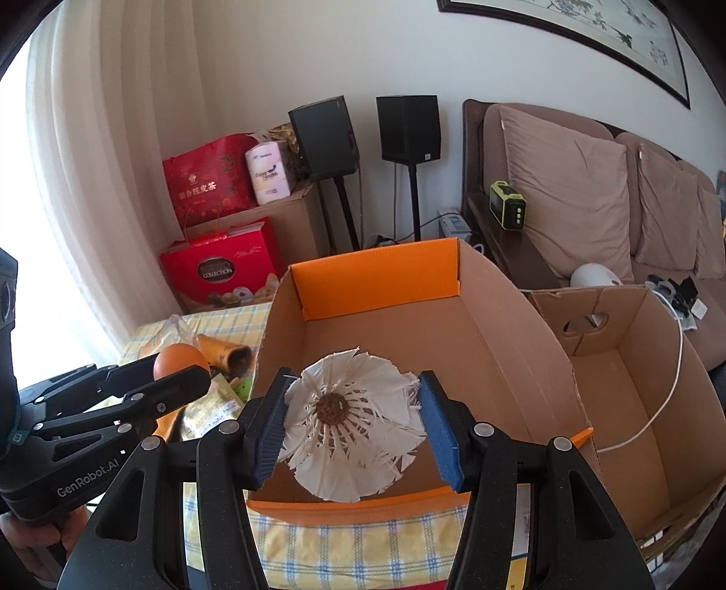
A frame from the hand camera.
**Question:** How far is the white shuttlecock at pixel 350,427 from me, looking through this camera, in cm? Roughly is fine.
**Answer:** 11cm

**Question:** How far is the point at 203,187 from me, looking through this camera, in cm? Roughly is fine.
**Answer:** 60cm

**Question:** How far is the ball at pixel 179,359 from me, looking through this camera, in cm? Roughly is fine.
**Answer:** 14cm

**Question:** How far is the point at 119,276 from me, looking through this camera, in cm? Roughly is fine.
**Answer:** 46cm

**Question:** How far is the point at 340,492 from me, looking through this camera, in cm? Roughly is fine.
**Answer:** 10cm

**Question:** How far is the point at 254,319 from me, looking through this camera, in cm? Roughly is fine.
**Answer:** 43cm

